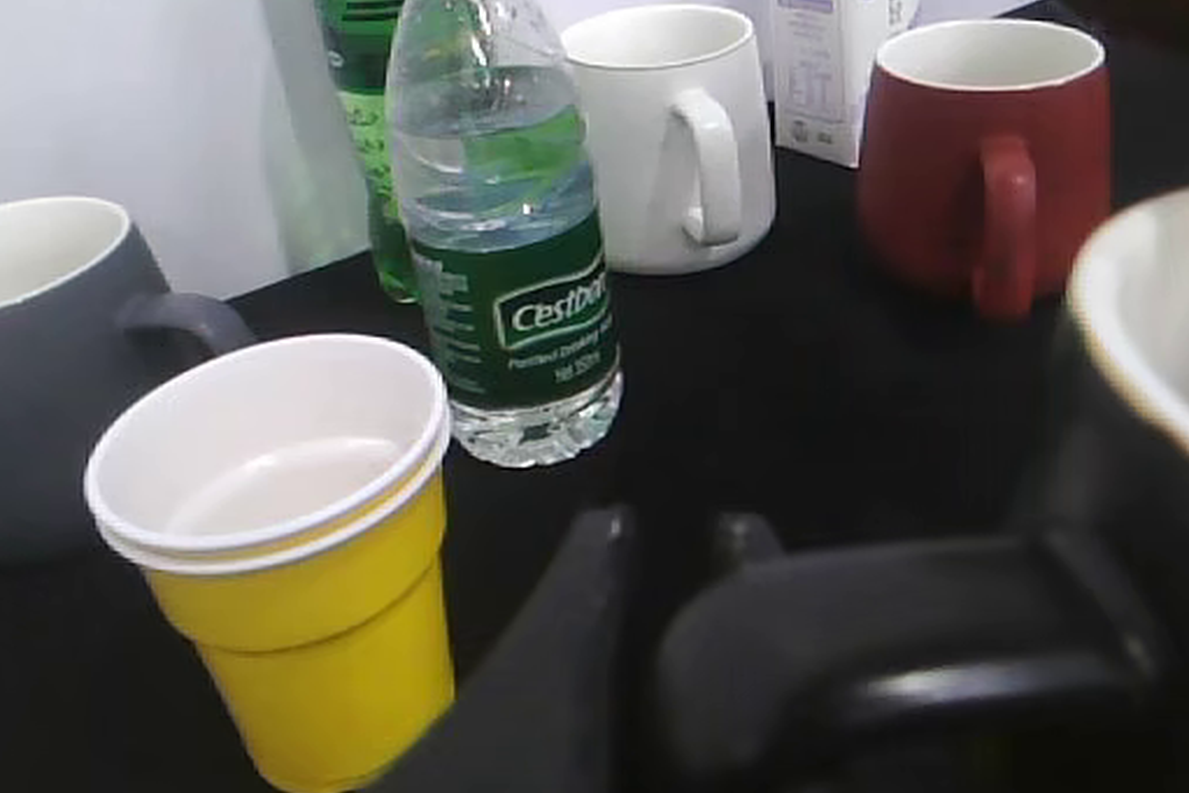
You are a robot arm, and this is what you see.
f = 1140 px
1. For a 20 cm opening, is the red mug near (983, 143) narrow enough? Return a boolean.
True
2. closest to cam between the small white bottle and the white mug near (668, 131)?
The white mug
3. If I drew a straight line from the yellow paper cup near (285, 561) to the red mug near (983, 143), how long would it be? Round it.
~26 cm
